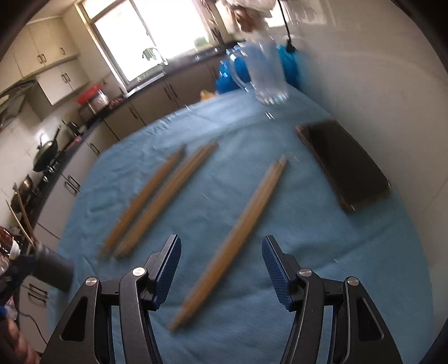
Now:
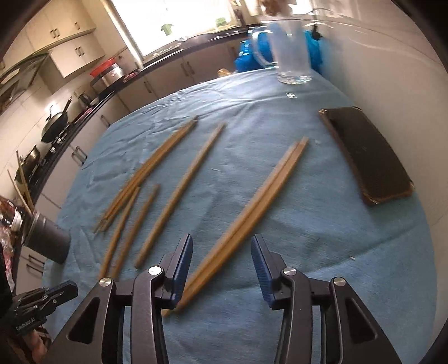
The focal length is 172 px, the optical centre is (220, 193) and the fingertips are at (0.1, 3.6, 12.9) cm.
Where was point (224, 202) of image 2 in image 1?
[215, 224]
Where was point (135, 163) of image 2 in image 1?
[130, 193]
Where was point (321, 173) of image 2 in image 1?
[301, 188]
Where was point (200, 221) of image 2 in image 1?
[196, 243]
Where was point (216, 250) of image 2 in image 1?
[213, 267]
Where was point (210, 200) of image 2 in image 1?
[203, 224]
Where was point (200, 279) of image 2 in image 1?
[201, 293]
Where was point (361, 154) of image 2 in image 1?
[338, 165]
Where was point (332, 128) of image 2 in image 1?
[309, 144]
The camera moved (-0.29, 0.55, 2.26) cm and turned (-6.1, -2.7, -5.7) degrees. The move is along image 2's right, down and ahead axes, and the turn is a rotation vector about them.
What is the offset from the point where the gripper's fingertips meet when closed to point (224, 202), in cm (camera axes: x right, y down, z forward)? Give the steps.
In image 1: (215, 224)
Lens distortion: small
Corrected for the turn = (215, 224) rotated by (6.1, 2.7, 5.7) degrees = (221, 205)
Shift in x = 221 - 224 = -3 px, too small to triangulate
Depth: about 18.3 cm
Right of the camera = (x - centre x) * depth / focal length = (224 - 220) * 18.3 / 172 = 0.4 cm
Down from the camera = (y - centre y) * depth / focal length = (202 - 193) * 18.3 / 172 = 1.0 cm
From the fingertips = (right, down, depth) - fingertips = (0.4, 1.0, 18.3) - (0.1, 3.6, 12.9) = (0.3, -2.6, 5.4) cm
Would closing now pinch that exact spot? no
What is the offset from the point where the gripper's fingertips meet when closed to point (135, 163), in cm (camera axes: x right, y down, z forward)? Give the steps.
In image 1: (130, 193)
Lens distortion: too large to triangulate
Depth: about 28.8 cm
Right of the camera: about -15.9 cm
Down from the camera: about -5.7 cm
From the fingertips = (right, down, depth) - fingertips = (-15.9, -5.7, 28.8) - (0.1, 3.6, 12.9) = (-16.0, -9.3, 15.9) cm
Would closing now pinch that exact spot? no
